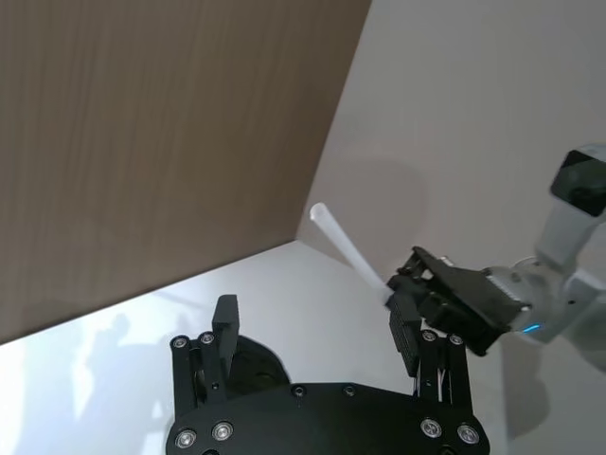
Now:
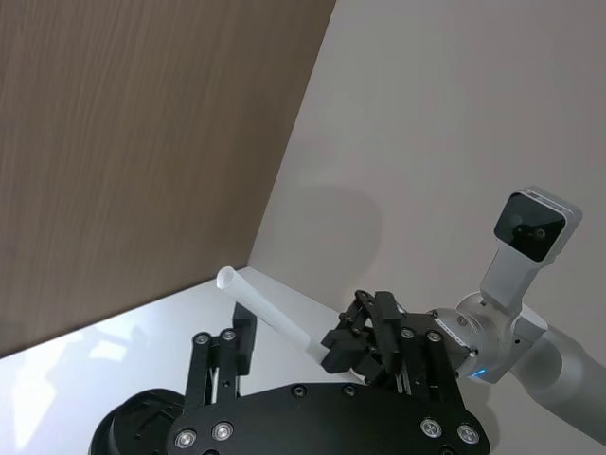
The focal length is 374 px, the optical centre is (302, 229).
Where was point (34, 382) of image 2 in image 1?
[157, 321]
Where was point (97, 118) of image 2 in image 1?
[196, 89]
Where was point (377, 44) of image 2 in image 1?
out of view
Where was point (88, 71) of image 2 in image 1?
[189, 45]
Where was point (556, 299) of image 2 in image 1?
out of view
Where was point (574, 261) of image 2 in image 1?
out of view
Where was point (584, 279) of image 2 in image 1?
out of view
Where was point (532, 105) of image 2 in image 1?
out of view
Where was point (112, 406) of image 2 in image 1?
hidden
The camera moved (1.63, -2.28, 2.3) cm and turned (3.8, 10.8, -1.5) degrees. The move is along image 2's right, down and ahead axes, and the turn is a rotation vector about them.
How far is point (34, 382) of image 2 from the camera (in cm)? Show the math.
Same point in image 1: (157, 321)
Lens distortion: small
Without the rotation = (157, 321) rotated by (-3.8, -10.8, 1.5) degrees = (61, 353)
Parallax in y = 353 - 382 = -29 px
Pixels from centre = 353 - 229 = 124 px
Depth = (focal length * move down - pixels from centre * move ahead) / parallax = (374 * (-2.28) - 124 * 2.3) / (-29) = (-852.72 - 285.2) / (-29) = -1137.92 / (-29) = 39.2 cm
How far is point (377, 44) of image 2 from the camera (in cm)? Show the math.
Same point in image 1: out of view, so can't triangulate
Depth by eye ≈ 70.8 cm
